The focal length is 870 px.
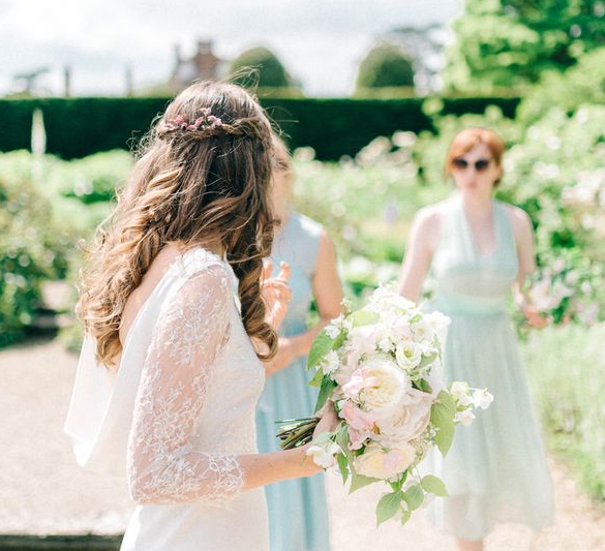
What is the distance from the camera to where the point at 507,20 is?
26113 mm

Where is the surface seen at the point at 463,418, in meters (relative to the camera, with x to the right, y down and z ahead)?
(0.34, 0.30, 1.82)

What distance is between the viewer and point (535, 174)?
8154 mm

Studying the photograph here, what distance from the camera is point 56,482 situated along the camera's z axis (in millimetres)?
4870

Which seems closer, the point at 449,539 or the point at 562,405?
the point at 449,539

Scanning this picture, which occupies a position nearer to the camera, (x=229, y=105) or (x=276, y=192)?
(x=229, y=105)

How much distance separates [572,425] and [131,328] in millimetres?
3869

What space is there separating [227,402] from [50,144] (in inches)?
805

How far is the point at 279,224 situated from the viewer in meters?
1.86

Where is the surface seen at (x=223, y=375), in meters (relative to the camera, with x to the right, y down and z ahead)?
(-0.14, 0.18, 1.62)

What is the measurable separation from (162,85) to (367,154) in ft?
127

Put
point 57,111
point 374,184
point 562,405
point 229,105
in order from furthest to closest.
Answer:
point 57,111, point 374,184, point 562,405, point 229,105

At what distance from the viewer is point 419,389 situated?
70.7 inches

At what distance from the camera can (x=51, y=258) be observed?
371 inches

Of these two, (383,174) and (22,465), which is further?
(383,174)

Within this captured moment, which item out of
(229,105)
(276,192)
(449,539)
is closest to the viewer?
(229,105)

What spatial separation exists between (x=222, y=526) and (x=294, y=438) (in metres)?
0.24

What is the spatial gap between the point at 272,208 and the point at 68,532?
272cm

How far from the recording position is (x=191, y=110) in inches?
67.3

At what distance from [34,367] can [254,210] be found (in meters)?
6.36

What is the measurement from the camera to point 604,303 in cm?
615

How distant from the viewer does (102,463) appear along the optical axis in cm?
178

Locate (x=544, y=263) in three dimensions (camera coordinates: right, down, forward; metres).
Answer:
(2.08, -0.11, 7.40)
